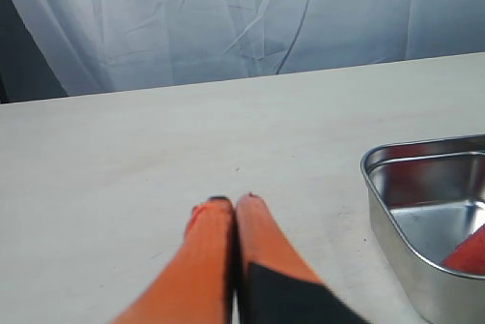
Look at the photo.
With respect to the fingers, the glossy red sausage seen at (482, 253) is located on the right.
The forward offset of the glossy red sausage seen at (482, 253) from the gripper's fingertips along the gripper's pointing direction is 7.3 inches.
